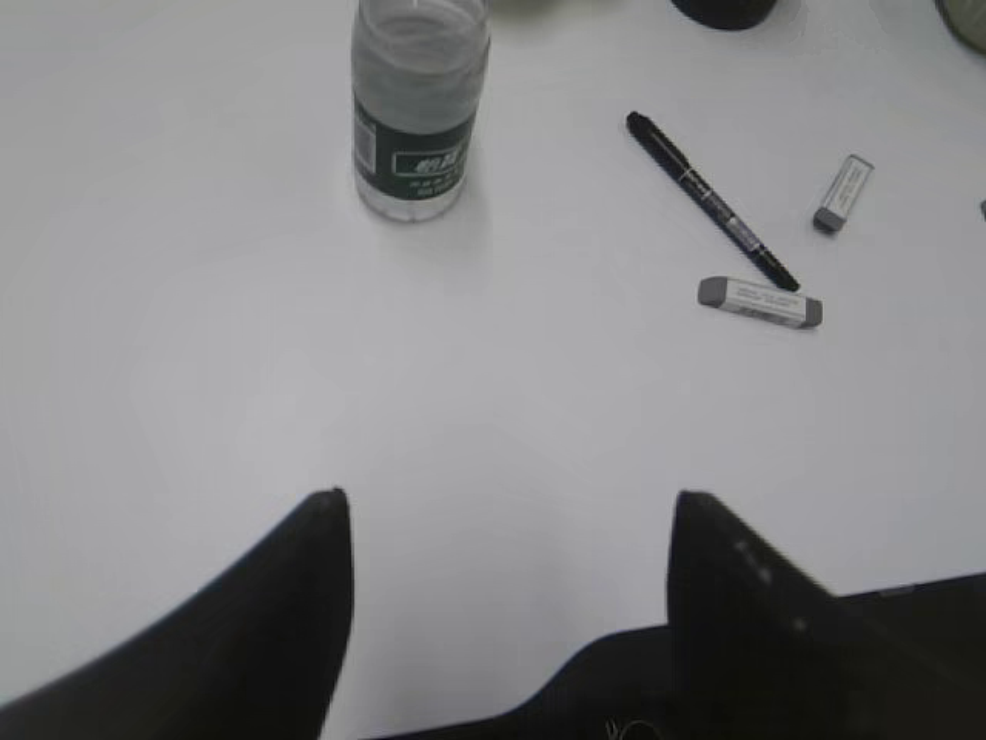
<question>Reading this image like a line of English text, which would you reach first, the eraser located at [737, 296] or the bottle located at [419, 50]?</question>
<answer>The bottle</answer>
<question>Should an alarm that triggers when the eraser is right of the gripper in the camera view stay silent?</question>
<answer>No</answer>
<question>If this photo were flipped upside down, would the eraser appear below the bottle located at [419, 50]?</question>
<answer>No</answer>
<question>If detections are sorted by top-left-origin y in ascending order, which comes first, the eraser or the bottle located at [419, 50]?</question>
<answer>The bottle</answer>
